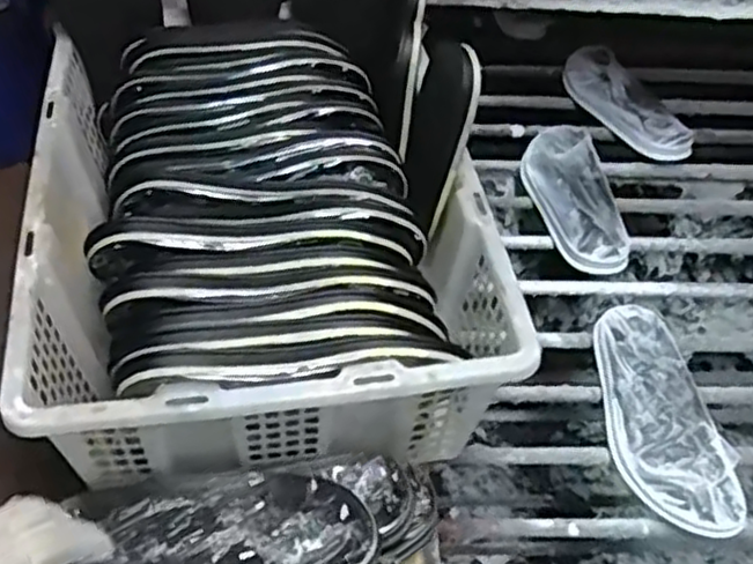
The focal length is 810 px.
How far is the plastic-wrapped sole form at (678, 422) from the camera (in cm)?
73.8
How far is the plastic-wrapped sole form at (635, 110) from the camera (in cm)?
107.3
